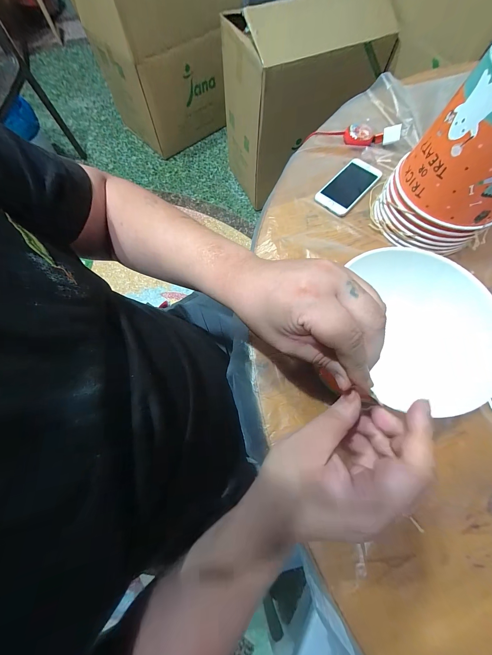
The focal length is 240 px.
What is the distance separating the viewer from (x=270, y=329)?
19.8 cm

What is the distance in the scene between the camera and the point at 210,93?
1.401m

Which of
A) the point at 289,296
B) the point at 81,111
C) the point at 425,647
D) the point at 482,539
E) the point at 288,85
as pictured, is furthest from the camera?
the point at 81,111

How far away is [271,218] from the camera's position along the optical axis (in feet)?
1.379

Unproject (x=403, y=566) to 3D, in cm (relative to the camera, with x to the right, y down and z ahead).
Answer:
(17.4, 26.5, 26.7)

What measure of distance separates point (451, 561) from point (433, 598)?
0.139 feet

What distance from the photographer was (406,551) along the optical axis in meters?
0.271

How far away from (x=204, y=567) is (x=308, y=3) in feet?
5.131

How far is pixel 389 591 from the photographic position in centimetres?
26.0

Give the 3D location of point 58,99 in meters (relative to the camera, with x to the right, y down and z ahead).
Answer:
(-1.304, -1.582, 1.672)

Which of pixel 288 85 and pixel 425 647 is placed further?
pixel 288 85

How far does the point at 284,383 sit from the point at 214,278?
0.184m

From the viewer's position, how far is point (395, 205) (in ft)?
1.218

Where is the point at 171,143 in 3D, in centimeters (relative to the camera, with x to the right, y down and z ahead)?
(-49.0, -122.3, 159.6)

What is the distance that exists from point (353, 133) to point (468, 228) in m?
0.300

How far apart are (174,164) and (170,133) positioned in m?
0.210

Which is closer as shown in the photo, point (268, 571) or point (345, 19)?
point (268, 571)

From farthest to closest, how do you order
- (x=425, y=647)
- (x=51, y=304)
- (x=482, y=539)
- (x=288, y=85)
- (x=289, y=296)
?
(x=288, y=85)
(x=482, y=539)
(x=425, y=647)
(x=51, y=304)
(x=289, y=296)

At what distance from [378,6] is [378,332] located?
4.616 ft

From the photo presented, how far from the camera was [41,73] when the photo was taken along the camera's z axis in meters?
1.753

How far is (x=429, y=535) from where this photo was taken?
27.1cm

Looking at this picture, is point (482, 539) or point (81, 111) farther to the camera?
point (81, 111)

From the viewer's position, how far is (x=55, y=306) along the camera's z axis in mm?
199
